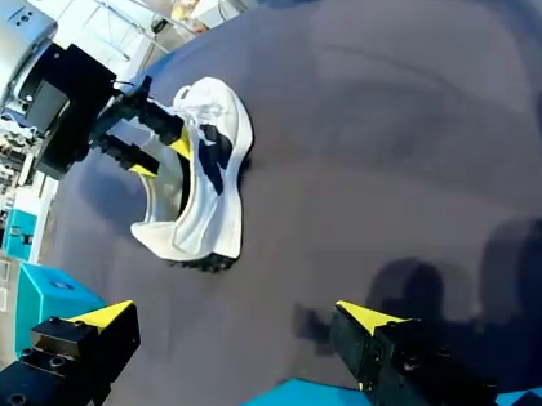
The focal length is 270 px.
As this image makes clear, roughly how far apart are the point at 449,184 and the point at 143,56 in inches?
137.77

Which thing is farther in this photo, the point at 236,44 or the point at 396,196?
the point at 236,44

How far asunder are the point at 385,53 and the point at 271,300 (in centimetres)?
34.0

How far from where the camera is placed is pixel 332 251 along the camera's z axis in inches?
10.63

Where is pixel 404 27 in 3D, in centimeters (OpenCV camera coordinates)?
(19.8, -24.4, 29.4)

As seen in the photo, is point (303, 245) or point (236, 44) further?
point (236, 44)

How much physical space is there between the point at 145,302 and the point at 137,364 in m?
0.114

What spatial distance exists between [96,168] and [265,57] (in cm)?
56.6

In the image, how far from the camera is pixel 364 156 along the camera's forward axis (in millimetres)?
282

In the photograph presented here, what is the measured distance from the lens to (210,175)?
0.307m

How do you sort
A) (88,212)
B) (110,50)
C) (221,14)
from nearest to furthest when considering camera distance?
1. (88,212)
2. (221,14)
3. (110,50)

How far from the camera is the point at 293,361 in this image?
0.250 m

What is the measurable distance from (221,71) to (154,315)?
0.442 metres

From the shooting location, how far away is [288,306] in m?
0.274

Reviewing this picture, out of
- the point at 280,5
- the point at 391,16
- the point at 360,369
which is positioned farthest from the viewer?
the point at 280,5

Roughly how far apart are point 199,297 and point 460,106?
1.296 ft

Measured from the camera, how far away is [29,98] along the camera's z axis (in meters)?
0.153

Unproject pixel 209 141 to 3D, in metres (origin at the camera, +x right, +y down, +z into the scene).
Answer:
(-0.073, -0.076, 0.320)

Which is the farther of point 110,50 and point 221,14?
point 110,50

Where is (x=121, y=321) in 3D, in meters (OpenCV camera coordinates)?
(-0.053, 0.044, 0.082)

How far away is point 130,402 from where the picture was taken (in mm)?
337

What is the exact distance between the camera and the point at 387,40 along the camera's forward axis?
30.2cm

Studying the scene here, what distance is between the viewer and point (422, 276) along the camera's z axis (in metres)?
0.217
